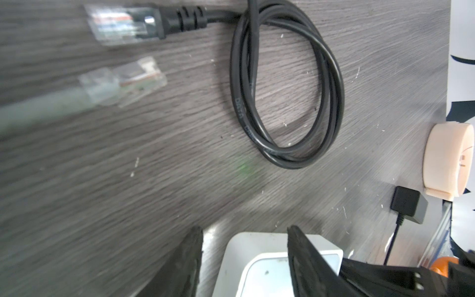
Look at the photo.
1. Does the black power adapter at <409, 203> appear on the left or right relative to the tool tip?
Right
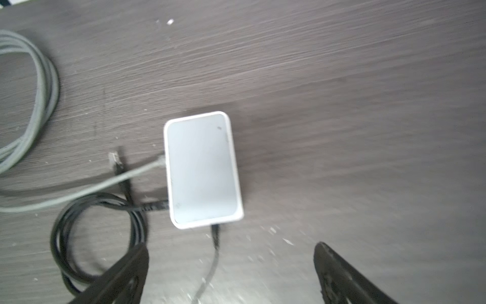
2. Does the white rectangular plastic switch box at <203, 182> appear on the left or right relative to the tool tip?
Left
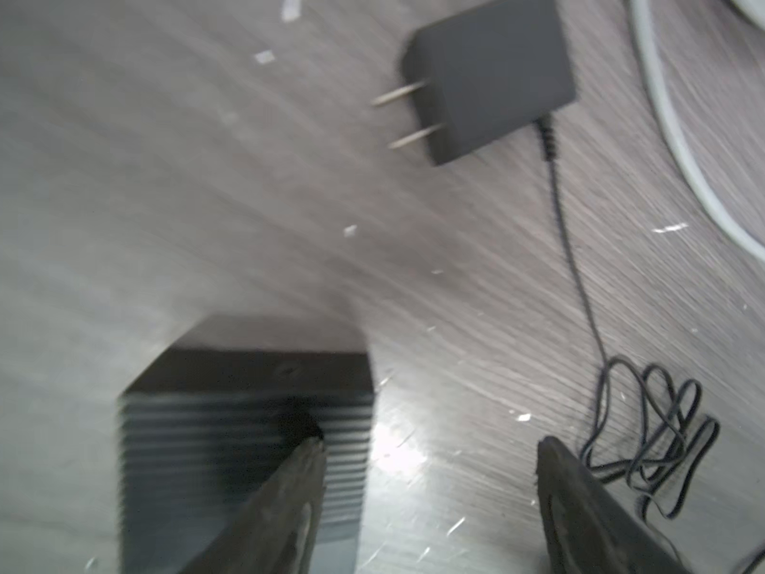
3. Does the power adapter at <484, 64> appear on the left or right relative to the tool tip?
Right
